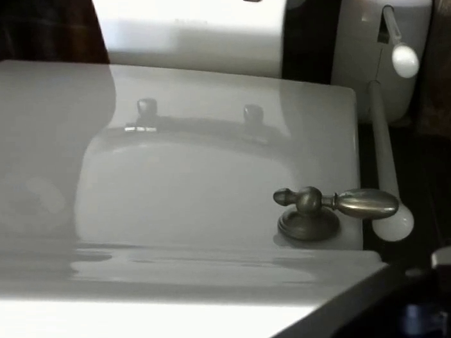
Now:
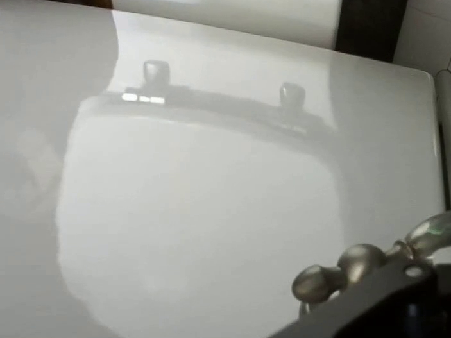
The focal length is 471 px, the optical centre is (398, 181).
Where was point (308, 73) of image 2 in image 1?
[263, 97]
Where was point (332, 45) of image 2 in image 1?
[279, 75]
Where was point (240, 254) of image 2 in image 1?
[238, 206]
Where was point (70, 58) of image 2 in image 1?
[97, 104]
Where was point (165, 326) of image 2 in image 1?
[206, 239]
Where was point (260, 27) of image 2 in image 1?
[223, 65]
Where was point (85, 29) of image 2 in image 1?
[98, 82]
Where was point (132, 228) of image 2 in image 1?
[174, 199]
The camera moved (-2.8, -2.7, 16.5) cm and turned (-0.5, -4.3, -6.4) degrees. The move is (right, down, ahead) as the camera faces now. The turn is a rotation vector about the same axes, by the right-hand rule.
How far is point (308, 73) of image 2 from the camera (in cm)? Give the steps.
In image 1: (263, 97)
Lens distortion: small
Corrected for the turn = (263, 97) rotated by (0.5, 4.3, 6.4) degrees = (310, 82)
Disparity in y = 82 − 73 = 9 px, too small to triangulate
Depth ≈ 37.2 cm
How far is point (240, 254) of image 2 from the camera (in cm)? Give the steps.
In image 1: (238, 206)
Lens distortion: small
Corrected for the turn = (238, 206) rotated by (0.5, 4.3, 6.4) degrees = (275, 186)
Disparity in y = 186 − 254 = -68 px
Pixels from centre = 186 − 181 = 5 px
Depth = (focal length × move down − pixels from centre × move ahead) ÷ disparity = (471 × (-2.7) − 5 × 16.5) ÷ (-68) = (-1271.7 − 82.5) ÷ (-68) = -1354.2 ÷ (-68) = 19.9 cm
